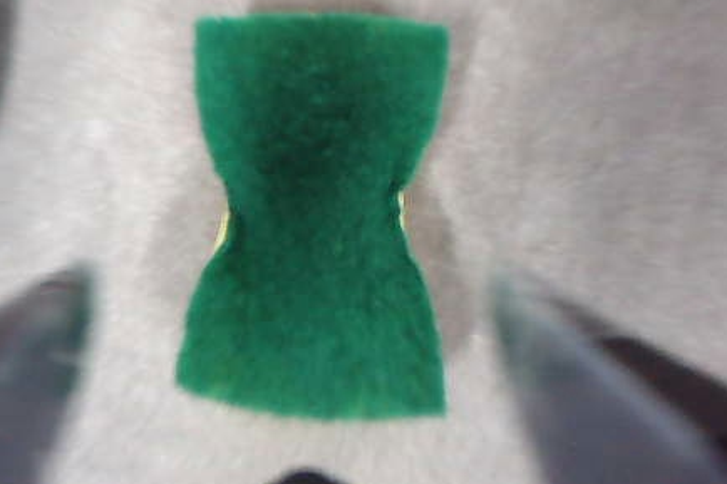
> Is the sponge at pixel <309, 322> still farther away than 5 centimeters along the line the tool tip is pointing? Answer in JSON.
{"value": false}
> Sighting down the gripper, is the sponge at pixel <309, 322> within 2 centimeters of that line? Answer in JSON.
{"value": false}
